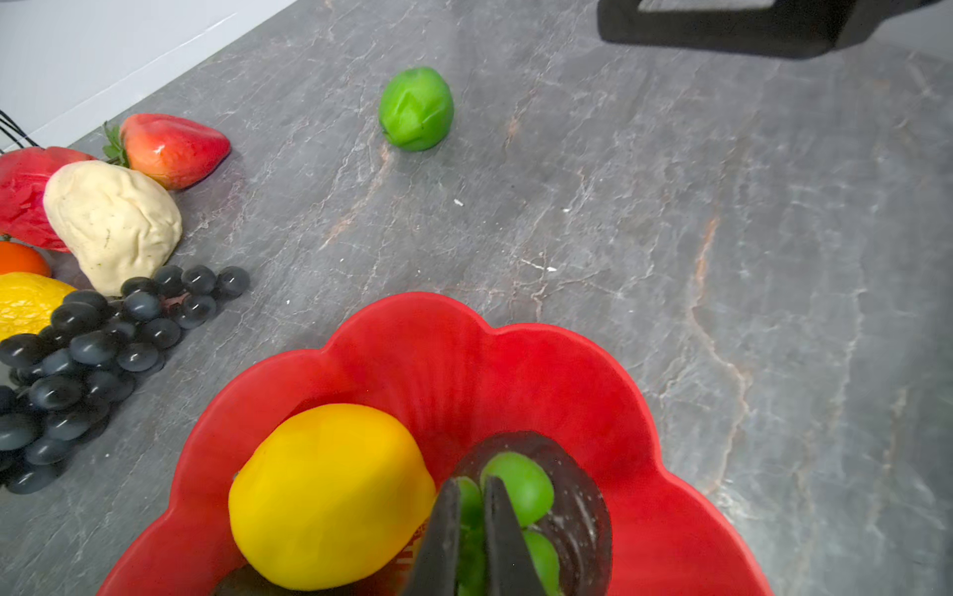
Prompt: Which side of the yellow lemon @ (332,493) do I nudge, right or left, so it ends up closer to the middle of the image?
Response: left

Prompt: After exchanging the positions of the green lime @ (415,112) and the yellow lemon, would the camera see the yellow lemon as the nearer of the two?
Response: no

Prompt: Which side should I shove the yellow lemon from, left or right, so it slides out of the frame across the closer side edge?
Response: right

